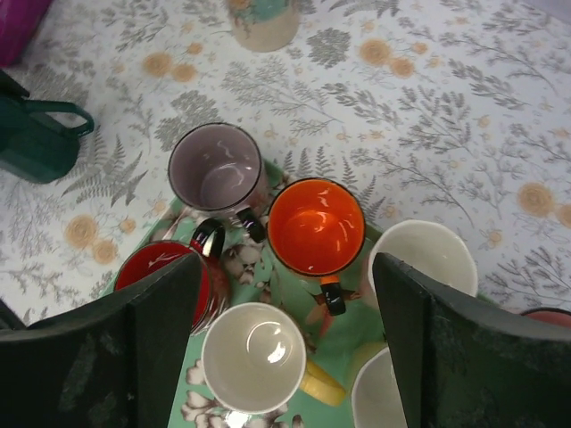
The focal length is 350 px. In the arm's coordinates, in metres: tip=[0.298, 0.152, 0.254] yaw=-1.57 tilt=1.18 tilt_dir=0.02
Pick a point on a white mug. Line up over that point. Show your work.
White mug: pixel (426, 245)
Spot straight below the gripper: (300, 302)
Offset right in the picture ≈ 0.107 m
Offset up in the picture ≈ 0.037 m
Picture right, in the arm's axes = (cos(yaw), sin(yaw)) = (cos(-1.57), sin(-1.57)) = (0.001, -1.000)
Picture up, in the arm's axes = (-sin(yaw), cos(yaw)) = (1.000, 0.001)
Move = offset right * picture right + offset up * picture up = 0.107 * (0.001, -1.000) + 0.037 * (1.000, 0.001) = (0.037, -0.107) m
New position = tip + move = (0.298, 0.152) + (0.037, -0.107) = (0.335, 0.045) m
Distance to move = sqrt(0.037^2 + (-0.107)^2) = 0.113 m
Lined up before the move (within 0.02 m)? 0.113 >= 0.02, so no
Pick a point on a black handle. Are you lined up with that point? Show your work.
Black handle: pixel (246, 216)
Spot straight below the gripper: (300, 302)
Offset right in the picture ≈ -0.045 m
Offset up in the picture ≈ 0.071 m
Picture right, in the arm's axes = (cos(yaw), sin(yaw)) = (cos(-1.57), sin(-1.57)) = (0.001, -1.000)
Picture up, in the arm's axes = (-sin(yaw), cos(yaw)) = (1.000, 0.001)
Move = offset right * picture right + offset up * picture up = -0.045 * (0.001, -1.000) + 0.071 * (1.000, 0.001) = (0.071, 0.045) m
New position = tip + move = (0.298, 0.152) + (0.071, 0.045) = (0.369, 0.197) m
Distance to move = sqrt(0.071^2 + 0.045^2) = 0.084 m
Lined up (within 0.02 m)? 0.084 >= 0.02, so no
